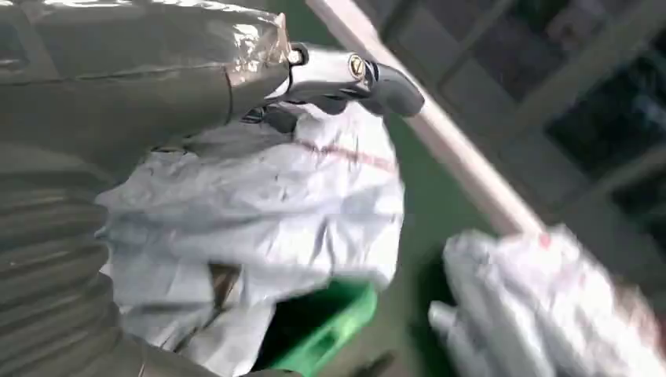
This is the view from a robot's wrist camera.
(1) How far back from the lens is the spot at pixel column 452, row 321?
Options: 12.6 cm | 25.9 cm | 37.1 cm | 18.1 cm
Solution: 37.1 cm
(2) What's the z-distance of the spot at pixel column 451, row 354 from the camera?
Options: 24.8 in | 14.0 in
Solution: 14.0 in
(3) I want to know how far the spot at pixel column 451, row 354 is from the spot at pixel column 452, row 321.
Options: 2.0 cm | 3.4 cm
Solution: 3.4 cm
